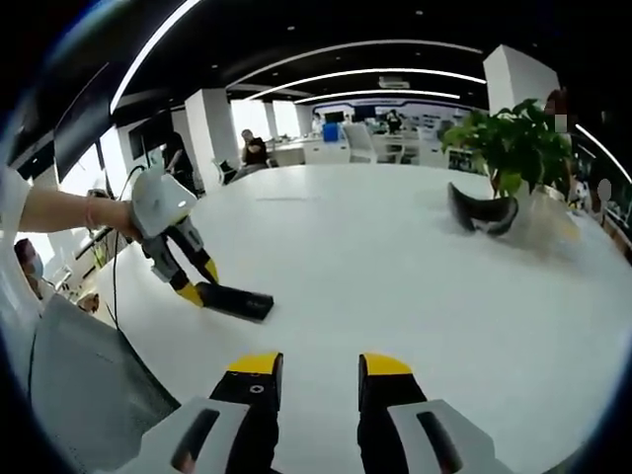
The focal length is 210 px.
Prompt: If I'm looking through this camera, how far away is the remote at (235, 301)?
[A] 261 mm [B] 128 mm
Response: A

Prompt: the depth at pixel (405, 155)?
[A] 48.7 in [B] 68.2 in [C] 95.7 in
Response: C

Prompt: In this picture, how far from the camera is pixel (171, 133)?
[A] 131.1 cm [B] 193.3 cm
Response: A

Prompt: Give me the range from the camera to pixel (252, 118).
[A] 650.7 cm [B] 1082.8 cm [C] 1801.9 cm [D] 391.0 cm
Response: D

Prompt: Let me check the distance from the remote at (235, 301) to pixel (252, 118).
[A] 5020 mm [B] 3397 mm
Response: A

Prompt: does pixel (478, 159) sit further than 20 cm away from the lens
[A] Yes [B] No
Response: A

